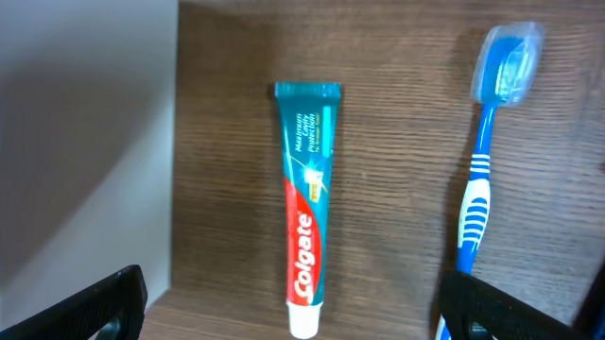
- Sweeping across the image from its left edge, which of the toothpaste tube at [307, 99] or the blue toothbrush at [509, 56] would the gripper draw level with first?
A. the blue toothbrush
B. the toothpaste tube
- B.
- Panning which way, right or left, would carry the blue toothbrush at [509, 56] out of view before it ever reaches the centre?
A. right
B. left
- B.
